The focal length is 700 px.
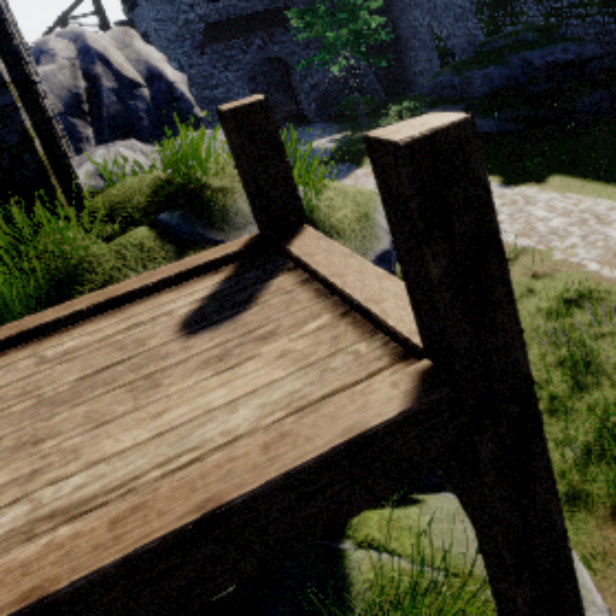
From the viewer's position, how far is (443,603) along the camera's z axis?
413 centimetres

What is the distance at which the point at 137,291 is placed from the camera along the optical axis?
5.41m

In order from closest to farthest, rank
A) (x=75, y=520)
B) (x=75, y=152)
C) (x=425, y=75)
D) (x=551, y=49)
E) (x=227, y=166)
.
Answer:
(x=75, y=520), (x=227, y=166), (x=75, y=152), (x=551, y=49), (x=425, y=75)

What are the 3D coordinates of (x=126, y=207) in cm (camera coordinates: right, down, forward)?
(-163, -98, 710)

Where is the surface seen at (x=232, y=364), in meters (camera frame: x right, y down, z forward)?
(-0.36, 0.28, 3.98)

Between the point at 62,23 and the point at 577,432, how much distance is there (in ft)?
129

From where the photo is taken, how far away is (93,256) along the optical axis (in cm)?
642

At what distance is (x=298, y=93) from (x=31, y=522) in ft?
131

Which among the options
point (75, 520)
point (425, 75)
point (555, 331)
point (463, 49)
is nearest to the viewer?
point (75, 520)

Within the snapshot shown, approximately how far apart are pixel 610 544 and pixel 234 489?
17.1 feet

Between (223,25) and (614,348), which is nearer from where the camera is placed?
(614,348)

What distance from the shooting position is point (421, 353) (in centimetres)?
320

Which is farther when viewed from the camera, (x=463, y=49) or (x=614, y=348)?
(x=463, y=49)

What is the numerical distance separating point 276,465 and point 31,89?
6.35 m

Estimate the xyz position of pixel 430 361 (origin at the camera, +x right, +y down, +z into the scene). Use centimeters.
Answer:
(55, 23, 307)

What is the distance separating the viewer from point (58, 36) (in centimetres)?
1573

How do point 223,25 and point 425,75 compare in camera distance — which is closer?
point 223,25

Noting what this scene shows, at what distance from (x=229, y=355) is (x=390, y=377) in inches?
48.6

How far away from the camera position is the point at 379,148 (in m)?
2.62

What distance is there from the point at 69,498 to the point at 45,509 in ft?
0.31

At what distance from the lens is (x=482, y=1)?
3269cm

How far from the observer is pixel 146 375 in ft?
13.7

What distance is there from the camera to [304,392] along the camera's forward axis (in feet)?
11.1
